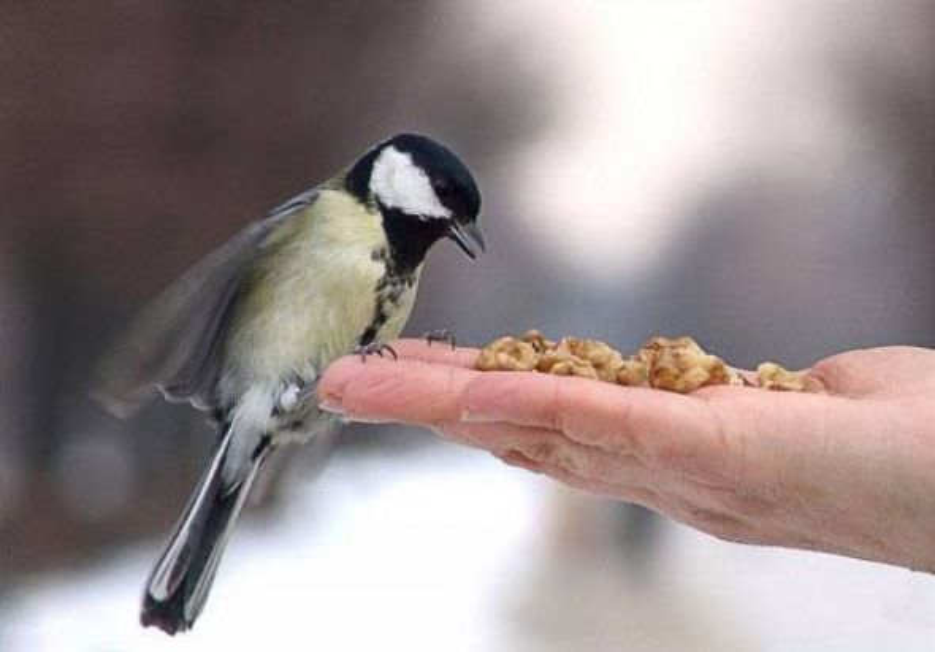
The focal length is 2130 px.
length estimate for the bird @ 282,333 = 140 mm
the bird @ 282,333 grasp width = 52 mm
the pile of nuts @ 633,368 real-world length = 72 mm
estimated depth of the pile of nuts @ 633,368 = 450 mm
the bird @ 282,333 distance to camera = 531 mm
the pile of nuts @ 633,368 ↔ the bird @ 282,333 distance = 115 mm
